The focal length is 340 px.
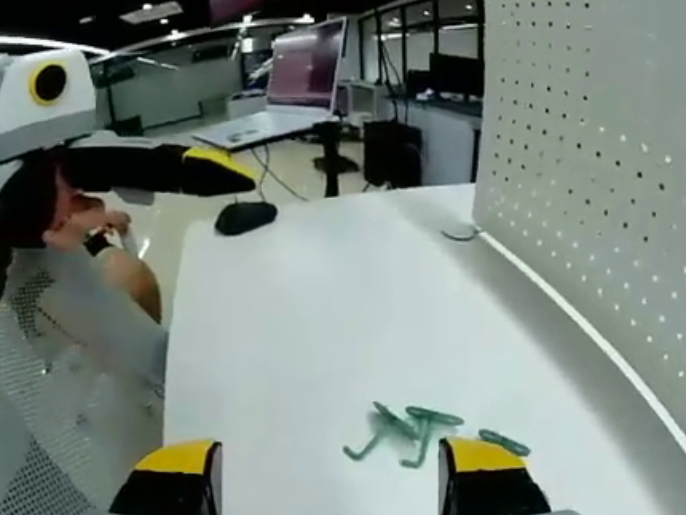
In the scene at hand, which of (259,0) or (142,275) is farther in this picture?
(142,275)

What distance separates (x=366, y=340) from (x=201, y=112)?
5.932 m

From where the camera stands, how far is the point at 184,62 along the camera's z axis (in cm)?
459.4

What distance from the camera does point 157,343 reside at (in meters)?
0.291

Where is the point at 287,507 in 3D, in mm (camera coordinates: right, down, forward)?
(-34, 158, 169)

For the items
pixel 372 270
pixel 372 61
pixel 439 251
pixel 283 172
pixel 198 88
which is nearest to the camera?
pixel 372 270

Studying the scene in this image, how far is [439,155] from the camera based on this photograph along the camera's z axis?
93.28 inches

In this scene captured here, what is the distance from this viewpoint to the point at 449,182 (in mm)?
2352

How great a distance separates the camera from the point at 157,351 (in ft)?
0.933

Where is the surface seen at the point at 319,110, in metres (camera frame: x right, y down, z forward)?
(-0.050, -0.336, 0.718)

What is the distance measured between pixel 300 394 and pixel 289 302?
120 mm

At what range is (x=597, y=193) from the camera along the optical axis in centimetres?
26.1

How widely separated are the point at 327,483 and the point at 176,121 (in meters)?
6.233

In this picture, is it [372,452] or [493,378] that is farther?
[493,378]

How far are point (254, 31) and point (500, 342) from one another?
19.497ft

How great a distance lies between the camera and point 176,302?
352 mm

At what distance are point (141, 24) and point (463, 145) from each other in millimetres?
5685

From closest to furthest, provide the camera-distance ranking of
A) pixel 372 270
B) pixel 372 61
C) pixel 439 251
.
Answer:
pixel 372 270, pixel 439 251, pixel 372 61

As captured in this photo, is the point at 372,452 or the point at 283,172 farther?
the point at 283,172

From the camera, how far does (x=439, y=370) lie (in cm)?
26.8

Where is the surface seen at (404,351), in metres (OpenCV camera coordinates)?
(0.055, 0.083, 0.288)

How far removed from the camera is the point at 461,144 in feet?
6.975

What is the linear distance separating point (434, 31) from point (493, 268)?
510.5 centimetres
